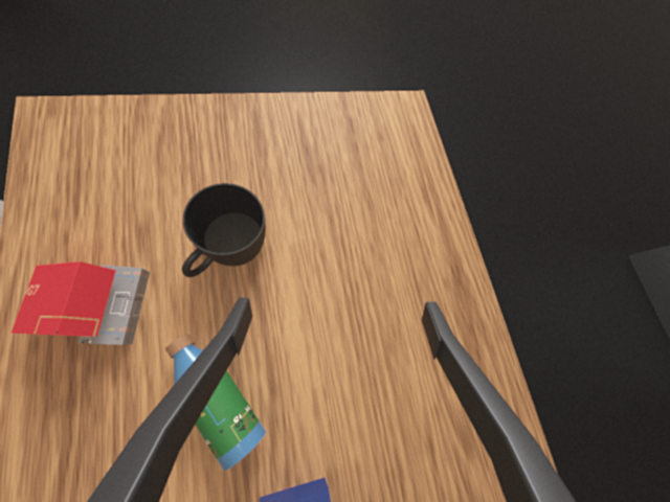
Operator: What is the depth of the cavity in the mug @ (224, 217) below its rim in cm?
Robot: 8
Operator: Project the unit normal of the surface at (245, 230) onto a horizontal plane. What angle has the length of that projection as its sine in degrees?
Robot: 0
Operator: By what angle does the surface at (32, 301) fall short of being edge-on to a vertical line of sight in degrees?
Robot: 60
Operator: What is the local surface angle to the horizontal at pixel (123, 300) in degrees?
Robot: 0
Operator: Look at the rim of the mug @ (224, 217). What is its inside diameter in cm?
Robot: 9
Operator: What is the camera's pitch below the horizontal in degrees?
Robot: 70
